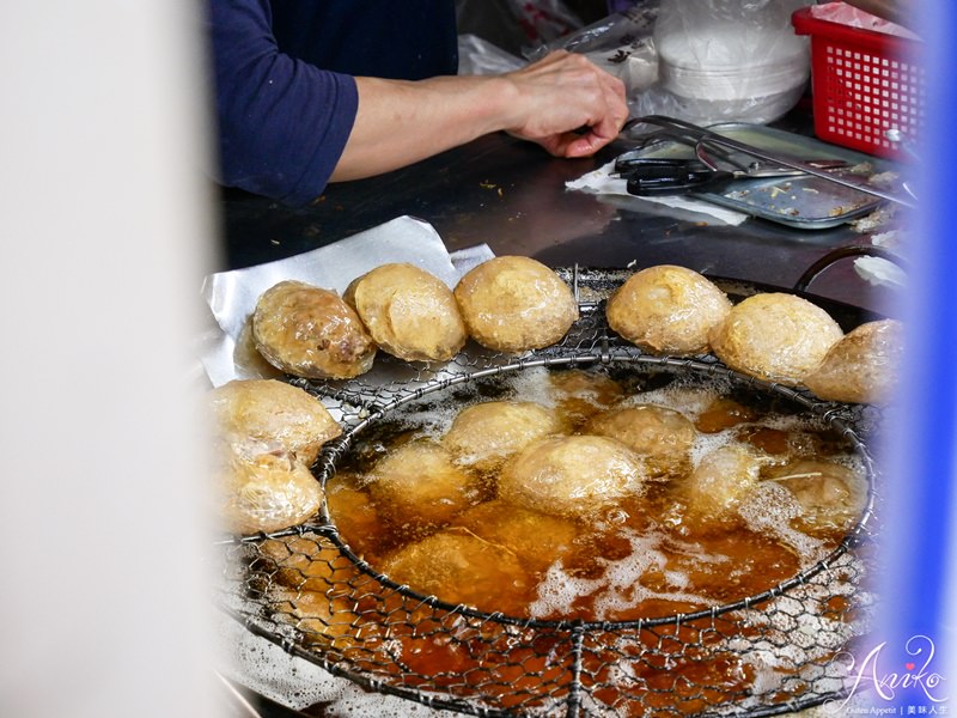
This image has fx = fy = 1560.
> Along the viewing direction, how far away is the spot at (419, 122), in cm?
about 140.6 cm
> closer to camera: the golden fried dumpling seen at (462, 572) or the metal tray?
the golden fried dumpling
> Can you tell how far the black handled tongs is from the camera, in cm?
about 139.1 cm
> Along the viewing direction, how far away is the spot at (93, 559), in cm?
about 59.5 cm
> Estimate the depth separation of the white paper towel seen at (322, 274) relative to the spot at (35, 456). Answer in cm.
about 65.1 cm
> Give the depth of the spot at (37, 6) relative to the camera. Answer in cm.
about 58.0 cm
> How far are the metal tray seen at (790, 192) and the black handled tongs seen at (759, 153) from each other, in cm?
about 5.1 cm
